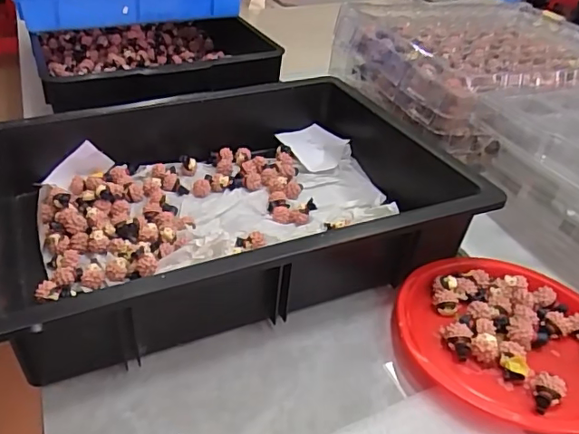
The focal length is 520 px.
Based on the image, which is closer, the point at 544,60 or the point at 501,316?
the point at 501,316

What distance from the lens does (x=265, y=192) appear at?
61.8 centimetres

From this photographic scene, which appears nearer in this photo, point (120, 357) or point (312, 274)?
point (120, 357)

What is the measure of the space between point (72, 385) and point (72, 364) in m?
0.018

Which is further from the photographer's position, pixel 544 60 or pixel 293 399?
pixel 544 60

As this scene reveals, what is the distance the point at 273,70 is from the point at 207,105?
14.1 centimetres

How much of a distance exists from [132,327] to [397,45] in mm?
522

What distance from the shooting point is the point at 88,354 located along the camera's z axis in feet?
1.277

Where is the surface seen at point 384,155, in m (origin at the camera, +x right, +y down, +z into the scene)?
(0.119, -0.080, 0.682)

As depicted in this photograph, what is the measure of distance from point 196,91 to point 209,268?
1.102ft

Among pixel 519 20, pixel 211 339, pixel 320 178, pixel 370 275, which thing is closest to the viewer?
pixel 211 339

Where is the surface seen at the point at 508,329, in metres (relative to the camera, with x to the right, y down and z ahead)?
(0.184, 0.095, 0.473)

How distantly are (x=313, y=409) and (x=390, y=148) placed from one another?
1.215 ft

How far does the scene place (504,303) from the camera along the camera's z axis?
496 mm

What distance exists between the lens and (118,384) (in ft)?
1.319

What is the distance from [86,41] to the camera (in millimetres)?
912

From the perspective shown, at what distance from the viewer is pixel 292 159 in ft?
2.179

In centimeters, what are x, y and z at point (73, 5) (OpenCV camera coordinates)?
(-32.9, -32.2, 74.4)

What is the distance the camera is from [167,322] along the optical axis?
39.6cm

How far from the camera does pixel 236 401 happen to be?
0.404m

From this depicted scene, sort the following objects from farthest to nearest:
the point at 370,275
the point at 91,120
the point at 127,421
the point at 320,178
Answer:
the point at 320,178 → the point at 91,120 → the point at 370,275 → the point at 127,421

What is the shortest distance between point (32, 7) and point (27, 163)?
12.35 inches

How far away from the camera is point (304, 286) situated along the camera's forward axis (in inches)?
18.75
